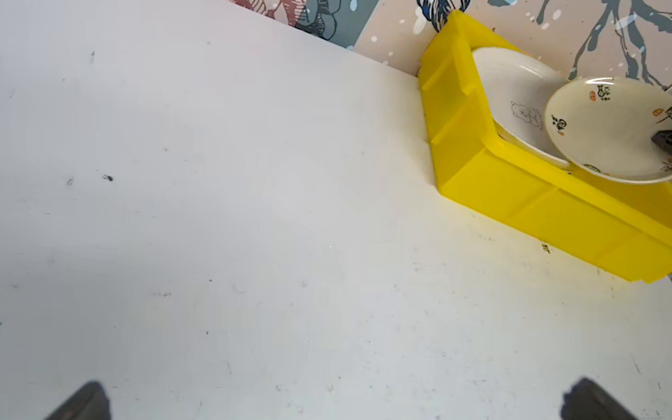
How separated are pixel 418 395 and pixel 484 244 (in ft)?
0.659

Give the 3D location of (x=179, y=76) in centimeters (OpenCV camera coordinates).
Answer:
(-14.0, -11.4, 40.6)

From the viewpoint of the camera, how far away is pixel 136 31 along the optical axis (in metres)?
0.405

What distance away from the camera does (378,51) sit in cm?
62.0

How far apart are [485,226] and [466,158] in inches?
3.66

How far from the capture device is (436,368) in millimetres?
392

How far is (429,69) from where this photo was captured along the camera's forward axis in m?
0.610

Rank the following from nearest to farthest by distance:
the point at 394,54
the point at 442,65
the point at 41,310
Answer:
the point at 41,310 < the point at 442,65 < the point at 394,54

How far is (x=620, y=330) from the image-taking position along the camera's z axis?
0.571 meters

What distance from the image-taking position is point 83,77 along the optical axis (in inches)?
13.86

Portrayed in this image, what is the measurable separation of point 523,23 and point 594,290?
0.344m

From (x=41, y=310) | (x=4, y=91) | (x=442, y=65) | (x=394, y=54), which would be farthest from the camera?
(x=394, y=54)

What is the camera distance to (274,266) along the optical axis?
0.359 m

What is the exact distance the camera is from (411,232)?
464 mm

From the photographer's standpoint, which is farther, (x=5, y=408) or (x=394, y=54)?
(x=394, y=54)

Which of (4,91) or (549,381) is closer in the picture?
(4,91)

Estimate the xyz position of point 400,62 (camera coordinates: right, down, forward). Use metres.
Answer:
(0.092, -0.199, 0.640)

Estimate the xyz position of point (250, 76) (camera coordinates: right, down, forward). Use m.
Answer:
(-0.086, -0.128, 0.457)

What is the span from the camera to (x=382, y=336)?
0.379 metres

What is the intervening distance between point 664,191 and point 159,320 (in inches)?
26.14

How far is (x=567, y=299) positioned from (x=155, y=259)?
452 millimetres

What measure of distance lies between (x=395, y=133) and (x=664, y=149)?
28.5cm

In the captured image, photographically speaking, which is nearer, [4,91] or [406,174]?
[4,91]
